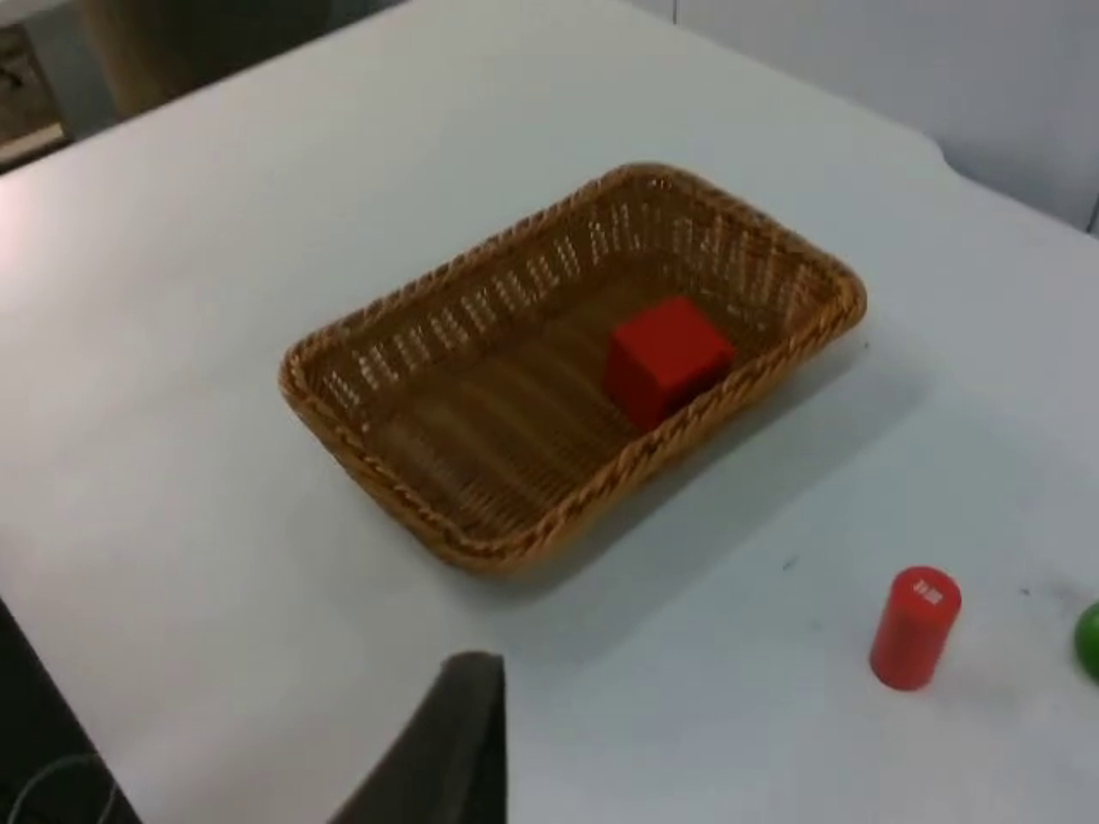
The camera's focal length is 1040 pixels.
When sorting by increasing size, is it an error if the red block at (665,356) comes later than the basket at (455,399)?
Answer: Yes.
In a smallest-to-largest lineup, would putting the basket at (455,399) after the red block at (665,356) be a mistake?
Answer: No.
